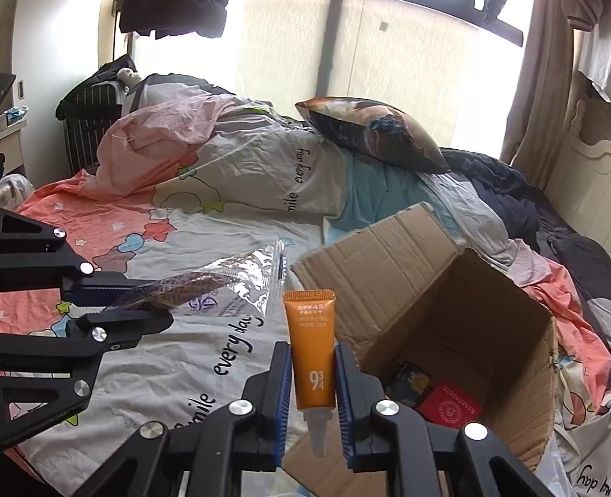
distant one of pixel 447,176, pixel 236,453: Pixel 447,176.
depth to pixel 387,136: 25.4 inches.
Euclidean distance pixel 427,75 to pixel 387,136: 34.4 inches.
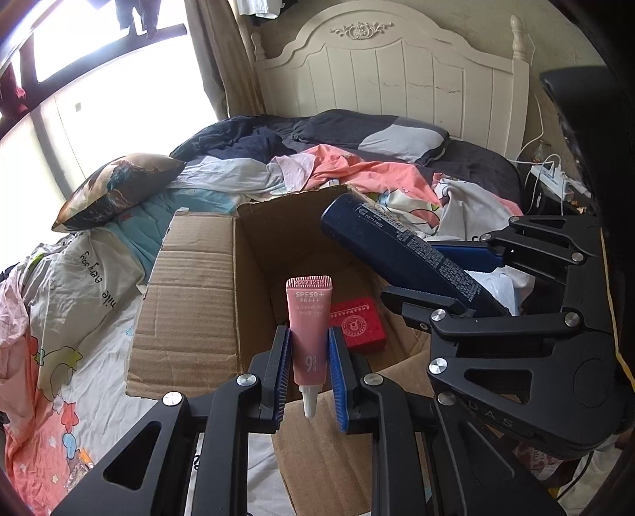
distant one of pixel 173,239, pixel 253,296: Pixel 253,296.
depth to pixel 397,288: 5.1 inches.
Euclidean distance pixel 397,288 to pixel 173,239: 8.6 inches.
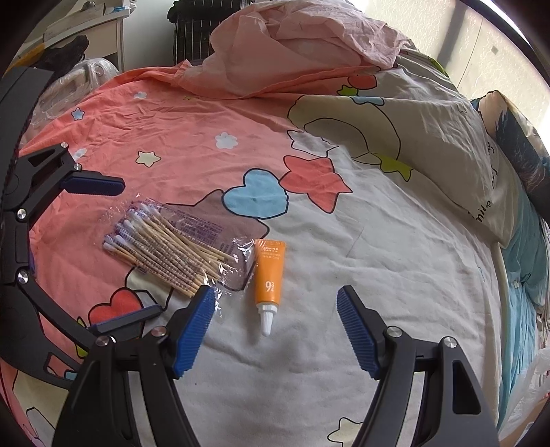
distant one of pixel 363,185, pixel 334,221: Pixel 363,185.
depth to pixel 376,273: 6.4 inches.
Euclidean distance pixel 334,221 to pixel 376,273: 2.3 inches.
